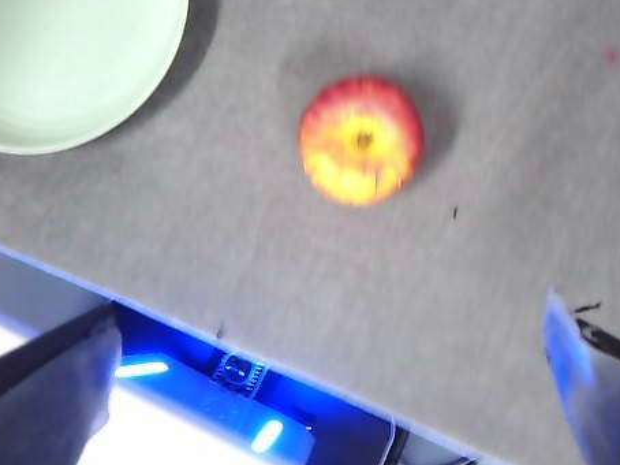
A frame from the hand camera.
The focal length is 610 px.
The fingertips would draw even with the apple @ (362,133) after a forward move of 0.20 m.
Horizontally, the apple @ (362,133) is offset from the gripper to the right.
